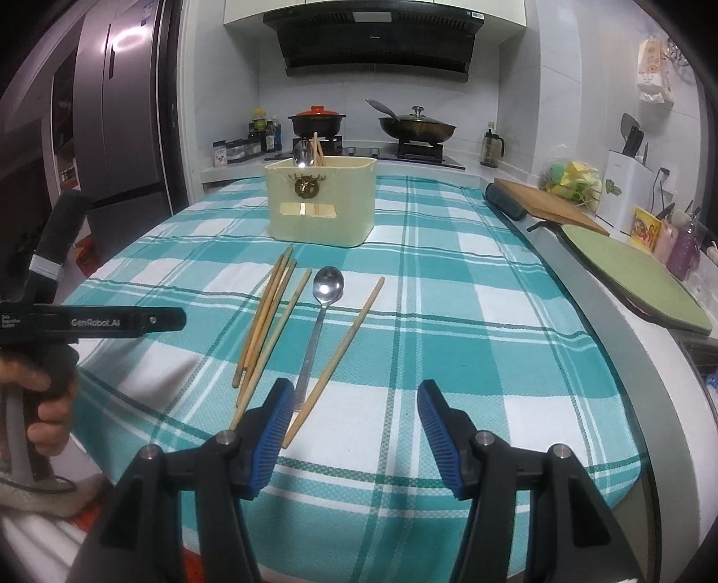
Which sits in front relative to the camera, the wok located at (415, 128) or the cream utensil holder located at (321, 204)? Should be the cream utensil holder.
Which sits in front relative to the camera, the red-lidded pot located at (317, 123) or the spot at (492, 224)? Should be the spot at (492, 224).
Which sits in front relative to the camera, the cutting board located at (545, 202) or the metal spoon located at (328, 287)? Should be the metal spoon.
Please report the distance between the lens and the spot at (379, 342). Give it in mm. It's 255 millimetres away.
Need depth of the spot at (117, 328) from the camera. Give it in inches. 4.7 inches, roughly.
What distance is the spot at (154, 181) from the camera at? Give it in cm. Looks like 83.2 centimetres.
